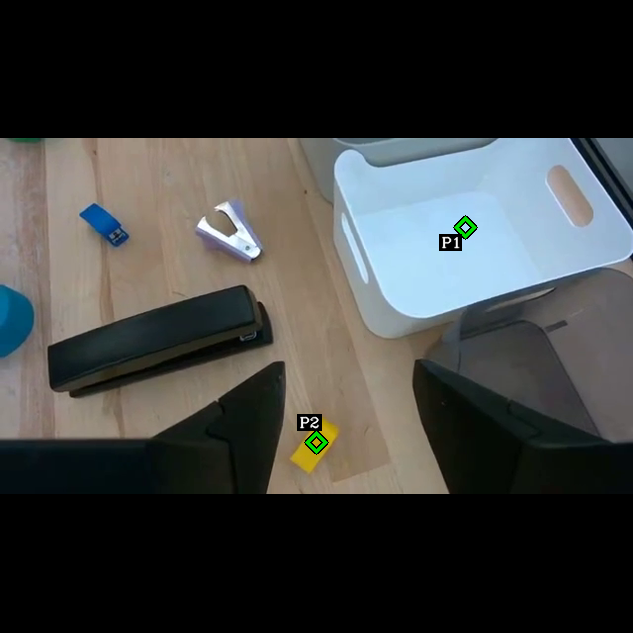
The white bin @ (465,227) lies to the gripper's right.
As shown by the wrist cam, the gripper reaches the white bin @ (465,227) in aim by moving up.
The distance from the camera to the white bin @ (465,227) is 315 mm.
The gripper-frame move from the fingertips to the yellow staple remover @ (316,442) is 12 mm to the left, 106 mm down and 82 mm forward.
